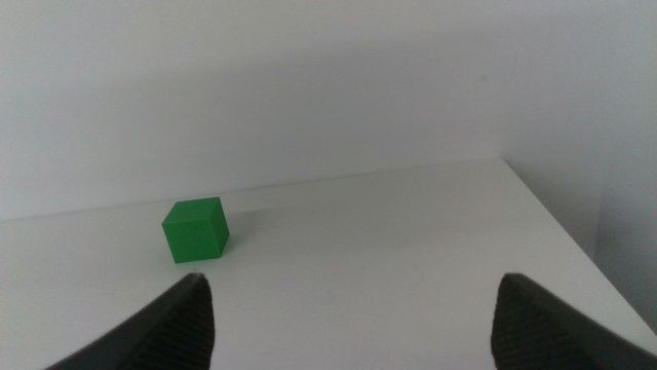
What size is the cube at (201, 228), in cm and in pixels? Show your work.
Actual size: about 6.8 cm
Edges: (165, 234), (227, 225)
Size in pixels = sqrt((227 - 165)^2 + (234 - 225)^2) = 63 px
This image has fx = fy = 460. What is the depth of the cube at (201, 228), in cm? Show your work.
Depth = focal length * actual size / size in pixels = 460 * 6.8 / 63 = 49.7 cm
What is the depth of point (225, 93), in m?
0.59
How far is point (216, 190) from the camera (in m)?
0.66
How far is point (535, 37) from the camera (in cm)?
56.2
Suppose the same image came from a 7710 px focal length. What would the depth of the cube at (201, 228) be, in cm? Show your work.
Depth = focal length * actual size / size in pixels = 7710 * 6.8 / 63 = 832.2 cm
